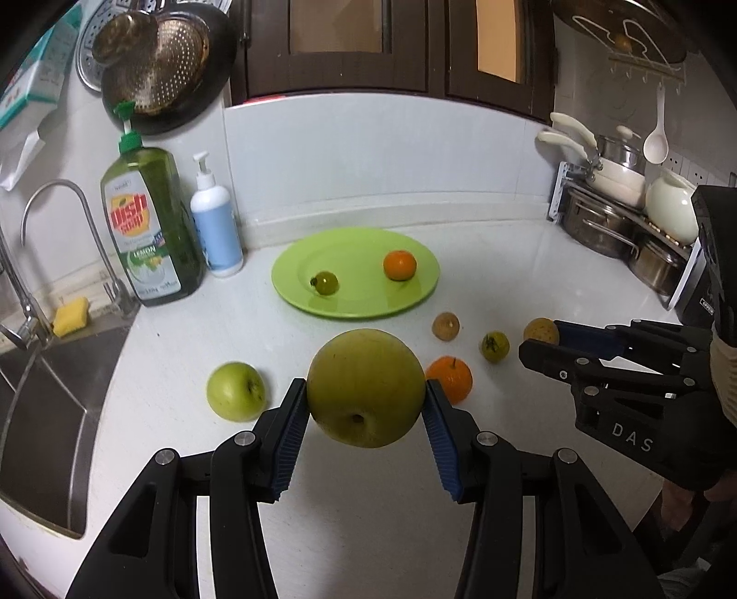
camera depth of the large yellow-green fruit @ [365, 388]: 9.5 cm
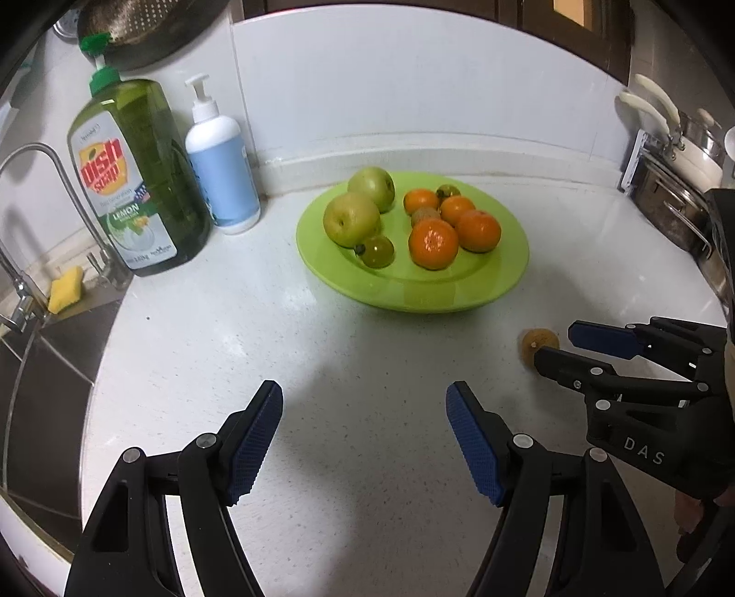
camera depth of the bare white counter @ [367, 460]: 14.6 cm
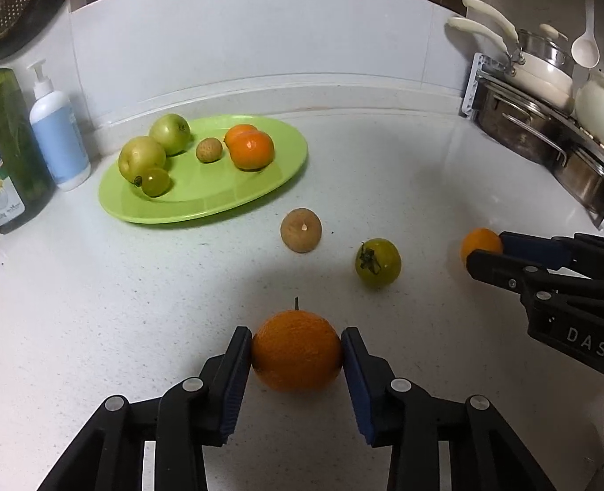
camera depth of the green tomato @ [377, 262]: 15.2 cm
